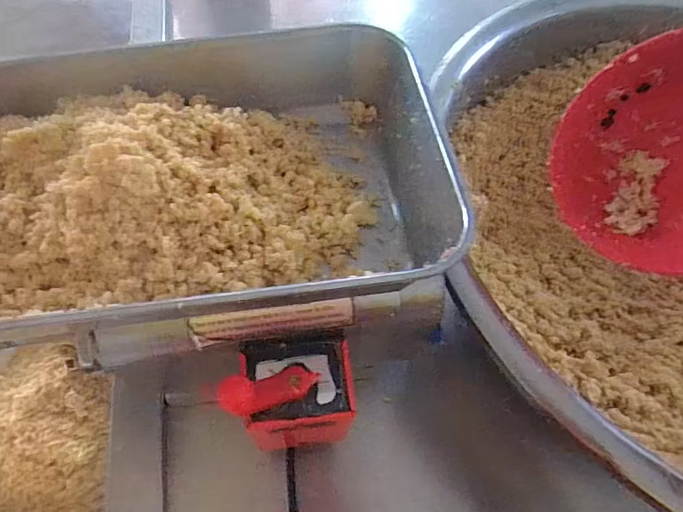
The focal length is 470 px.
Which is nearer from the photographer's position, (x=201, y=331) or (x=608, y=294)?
(x=201, y=331)

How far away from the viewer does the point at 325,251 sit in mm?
317

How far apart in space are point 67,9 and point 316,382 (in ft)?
7.923

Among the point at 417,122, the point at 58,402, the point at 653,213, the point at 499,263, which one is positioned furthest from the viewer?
the point at 58,402

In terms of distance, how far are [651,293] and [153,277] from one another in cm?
50.0

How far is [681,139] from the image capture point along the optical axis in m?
0.401

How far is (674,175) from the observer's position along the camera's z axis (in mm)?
413

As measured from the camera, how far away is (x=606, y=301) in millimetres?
526

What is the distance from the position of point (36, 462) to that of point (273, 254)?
2.039 ft

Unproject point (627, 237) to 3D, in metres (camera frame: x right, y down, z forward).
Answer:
(0.233, -0.015, 0.410)

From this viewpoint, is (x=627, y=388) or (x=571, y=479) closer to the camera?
(x=627, y=388)

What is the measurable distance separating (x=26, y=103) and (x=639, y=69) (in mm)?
491

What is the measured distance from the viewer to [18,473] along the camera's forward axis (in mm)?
643

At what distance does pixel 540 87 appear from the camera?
60.0cm

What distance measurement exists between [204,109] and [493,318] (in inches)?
10.03

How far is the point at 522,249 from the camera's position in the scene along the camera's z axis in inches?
21.98

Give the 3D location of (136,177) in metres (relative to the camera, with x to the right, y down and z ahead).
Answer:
(-0.116, -0.045, 0.258)

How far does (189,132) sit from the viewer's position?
0.987ft

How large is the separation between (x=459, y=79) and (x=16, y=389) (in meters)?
0.718

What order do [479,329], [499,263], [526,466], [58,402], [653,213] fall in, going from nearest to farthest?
[479,329] < [653,213] < [499,263] < [526,466] < [58,402]

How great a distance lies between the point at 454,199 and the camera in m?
0.271

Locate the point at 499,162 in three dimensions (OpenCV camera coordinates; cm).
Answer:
(18.8, -11.2, 58.4)

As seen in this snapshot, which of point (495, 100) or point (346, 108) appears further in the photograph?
point (495, 100)
